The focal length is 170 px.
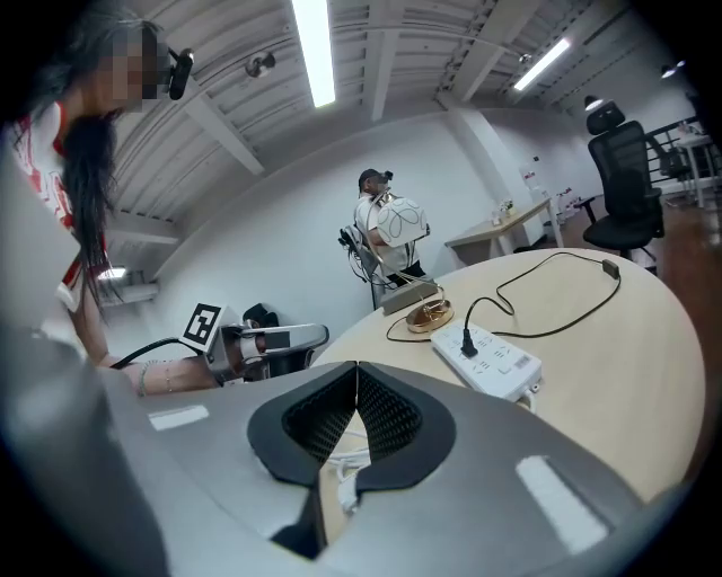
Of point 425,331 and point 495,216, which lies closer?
point 425,331

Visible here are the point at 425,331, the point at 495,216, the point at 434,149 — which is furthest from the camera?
the point at 434,149

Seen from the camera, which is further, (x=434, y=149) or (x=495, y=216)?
(x=434, y=149)

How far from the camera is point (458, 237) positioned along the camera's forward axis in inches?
71.18

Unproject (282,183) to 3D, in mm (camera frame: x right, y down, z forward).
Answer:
(-973, -1248, 1835)

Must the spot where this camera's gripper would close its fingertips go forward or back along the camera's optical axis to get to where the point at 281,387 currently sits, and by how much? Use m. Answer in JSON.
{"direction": "back", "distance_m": 0.036}

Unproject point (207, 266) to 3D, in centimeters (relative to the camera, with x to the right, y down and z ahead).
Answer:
(-213.1, -23.3, 188.5)

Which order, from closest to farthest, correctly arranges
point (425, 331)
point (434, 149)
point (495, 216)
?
1. point (425, 331)
2. point (495, 216)
3. point (434, 149)

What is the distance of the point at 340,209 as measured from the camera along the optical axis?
1895mm

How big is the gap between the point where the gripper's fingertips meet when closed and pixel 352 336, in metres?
0.599

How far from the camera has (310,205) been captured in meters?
1.879

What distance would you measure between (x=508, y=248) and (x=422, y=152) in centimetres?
175.3

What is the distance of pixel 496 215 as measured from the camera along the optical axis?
1248 mm

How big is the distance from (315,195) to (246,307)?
1.650 m

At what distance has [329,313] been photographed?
1988mm

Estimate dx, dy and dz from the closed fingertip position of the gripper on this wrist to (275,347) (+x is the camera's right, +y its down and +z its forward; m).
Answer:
(-0.093, 0.022, 0.074)

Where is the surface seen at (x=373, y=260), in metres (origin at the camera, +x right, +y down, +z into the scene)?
(0.095, -0.163, 1.224)

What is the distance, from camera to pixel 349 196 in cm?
188.5

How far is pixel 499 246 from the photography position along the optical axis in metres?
2.012

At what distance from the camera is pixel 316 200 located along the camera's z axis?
1.875m

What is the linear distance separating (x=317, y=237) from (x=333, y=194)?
55.0 cm

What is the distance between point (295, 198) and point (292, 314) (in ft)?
4.638

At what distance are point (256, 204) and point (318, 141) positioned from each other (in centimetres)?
112.7

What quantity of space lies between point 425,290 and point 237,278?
2.243m

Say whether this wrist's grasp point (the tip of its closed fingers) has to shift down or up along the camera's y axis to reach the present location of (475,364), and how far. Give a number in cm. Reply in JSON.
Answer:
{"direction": "down", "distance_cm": 7.1}

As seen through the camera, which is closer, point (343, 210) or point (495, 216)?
point (495, 216)

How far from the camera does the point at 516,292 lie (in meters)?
0.350
